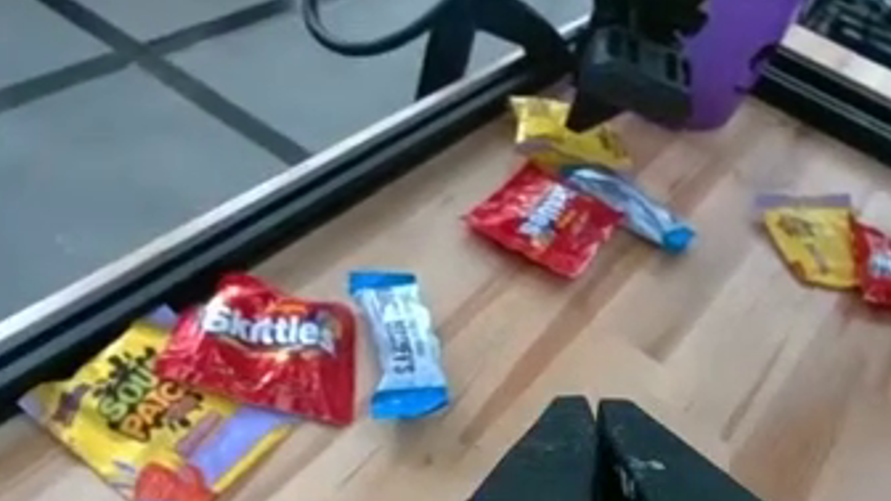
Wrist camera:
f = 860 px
Q1. Does the yellow candy at 550,141 fail to be nearer the lens than the red wrapper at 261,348?
A1. yes

Q2. If rows were numbered upward starting from the bottom edge, which of the yellow candy at 550,141 or the red wrapper would be in a higher-numbered row?
A2. the yellow candy

Q3. If a waterline drawn on the image rose steadily from its bottom edge, which of the red wrapper or the yellow candy at 550,141 would it reach last?
A3. the yellow candy

Q4. On a mirror-reversed display of this view, which side of the red wrapper would the yellow candy at 550,141 show up on, left or right?
A4. left

Q5. In a horizontally flipped copy of this photo, is the yellow candy at 550,141 to the right or left of the red wrapper?
A5. left

